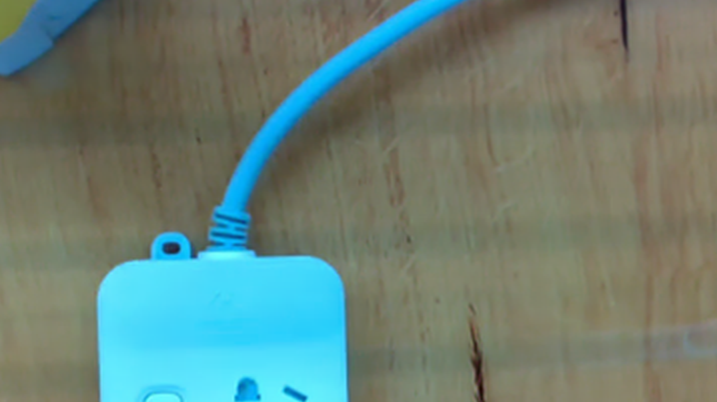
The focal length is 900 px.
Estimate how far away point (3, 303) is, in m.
0.294
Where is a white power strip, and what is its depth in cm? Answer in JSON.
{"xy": [221, 323], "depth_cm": 27.0}
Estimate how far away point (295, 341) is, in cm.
27.2
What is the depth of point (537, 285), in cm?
30.9
